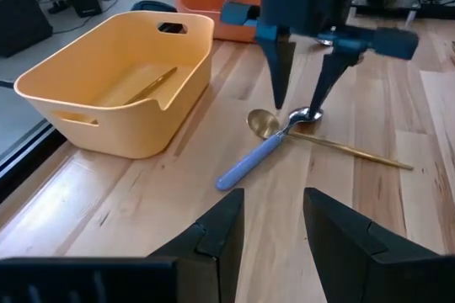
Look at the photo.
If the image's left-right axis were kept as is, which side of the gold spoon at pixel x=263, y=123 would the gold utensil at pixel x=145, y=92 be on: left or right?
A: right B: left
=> B
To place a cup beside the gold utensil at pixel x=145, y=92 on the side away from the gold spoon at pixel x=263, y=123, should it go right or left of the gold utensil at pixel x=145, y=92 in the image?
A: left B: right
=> A
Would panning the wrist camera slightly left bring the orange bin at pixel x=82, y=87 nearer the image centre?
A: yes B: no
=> A
